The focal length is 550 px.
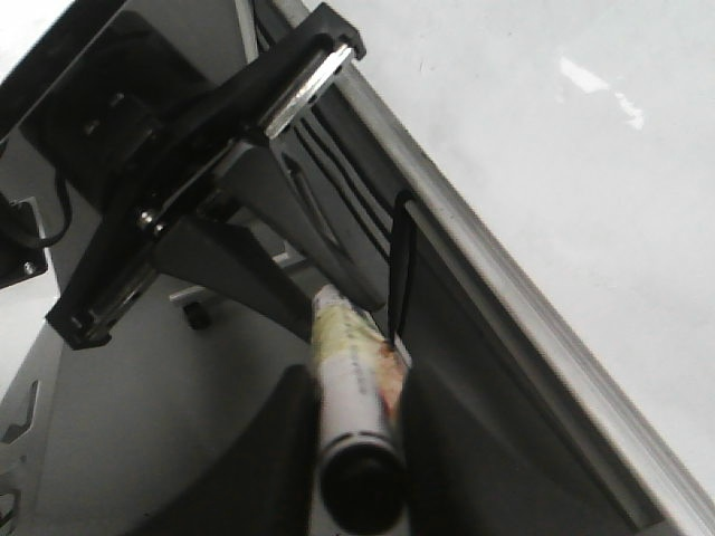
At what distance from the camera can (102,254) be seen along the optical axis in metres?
0.192

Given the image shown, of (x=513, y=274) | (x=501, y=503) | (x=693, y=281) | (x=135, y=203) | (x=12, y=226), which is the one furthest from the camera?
(x=12, y=226)

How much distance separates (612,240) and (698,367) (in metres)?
0.063

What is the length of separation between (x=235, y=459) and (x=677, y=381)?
0.211 meters

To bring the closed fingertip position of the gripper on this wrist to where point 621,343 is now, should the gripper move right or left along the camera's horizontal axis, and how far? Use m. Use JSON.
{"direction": "right", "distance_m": 0.114}

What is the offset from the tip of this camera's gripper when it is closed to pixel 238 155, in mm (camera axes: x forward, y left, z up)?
(61, 41, 64)

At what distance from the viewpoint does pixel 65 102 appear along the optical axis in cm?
18.6

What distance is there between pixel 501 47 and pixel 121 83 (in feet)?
0.674

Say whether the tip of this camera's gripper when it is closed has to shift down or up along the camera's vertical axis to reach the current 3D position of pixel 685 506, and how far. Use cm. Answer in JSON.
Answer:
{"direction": "down", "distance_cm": 6.7}

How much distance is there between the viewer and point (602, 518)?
0.063 m

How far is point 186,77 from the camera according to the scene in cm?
18.8

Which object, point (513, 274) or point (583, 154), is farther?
point (513, 274)

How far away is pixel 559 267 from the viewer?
269mm

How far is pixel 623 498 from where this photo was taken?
0.256 meters

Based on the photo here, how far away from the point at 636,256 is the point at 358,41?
0.496ft

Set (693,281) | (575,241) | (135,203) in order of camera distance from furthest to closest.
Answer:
(575,241) > (693,281) > (135,203)

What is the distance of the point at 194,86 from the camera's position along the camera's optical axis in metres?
0.186

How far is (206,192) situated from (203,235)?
0.056 ft

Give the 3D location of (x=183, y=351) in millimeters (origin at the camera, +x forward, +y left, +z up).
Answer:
(1227, 398, -212)

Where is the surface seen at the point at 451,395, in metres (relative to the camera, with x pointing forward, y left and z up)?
(0.096, -0.016, -0.025)

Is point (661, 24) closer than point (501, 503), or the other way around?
point (501, 503)

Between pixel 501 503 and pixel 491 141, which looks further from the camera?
pixel 491 141

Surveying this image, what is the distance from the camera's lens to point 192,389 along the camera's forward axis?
3.844 ft

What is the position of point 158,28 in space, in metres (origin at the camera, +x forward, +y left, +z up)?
(0.203, 0.075, 0.084)

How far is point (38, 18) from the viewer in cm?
13.7

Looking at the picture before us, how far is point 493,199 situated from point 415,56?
0.116m

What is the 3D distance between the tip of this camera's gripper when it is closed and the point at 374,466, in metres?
0.034
